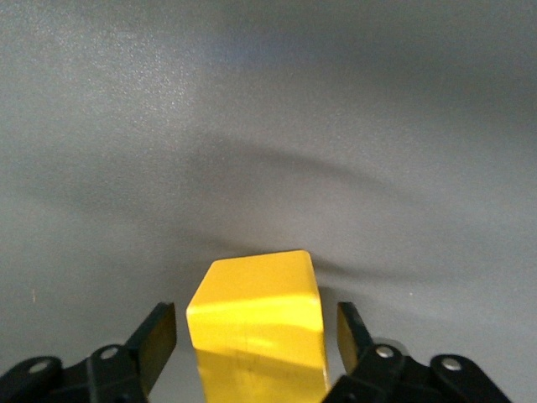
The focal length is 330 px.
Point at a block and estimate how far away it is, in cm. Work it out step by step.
Pixel: (254, 314)
Opposite edges: (191, 339), (322, 324)
Span in the image = √((322 − 191)² + (339 − 324)²) = 132 px
Real span ≈ 4.7 cm
Depth = focal length × real span ÷ span in the image = 330 × 4.7 ÷ 132 = 11.8 cm
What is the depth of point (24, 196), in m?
0.160
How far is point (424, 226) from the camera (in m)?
0.158
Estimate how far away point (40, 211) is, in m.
0.161
